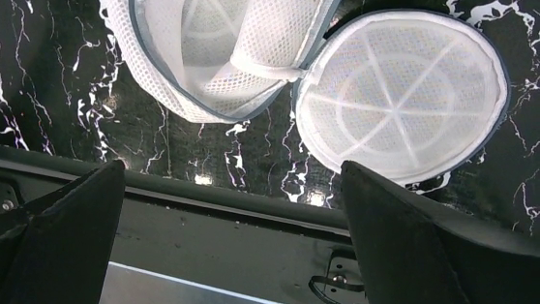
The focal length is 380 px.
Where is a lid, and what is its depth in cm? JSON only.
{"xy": [403, 94], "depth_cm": 30.3}
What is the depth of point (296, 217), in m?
0.416
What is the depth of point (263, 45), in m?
0.287
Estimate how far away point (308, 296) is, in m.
0.453
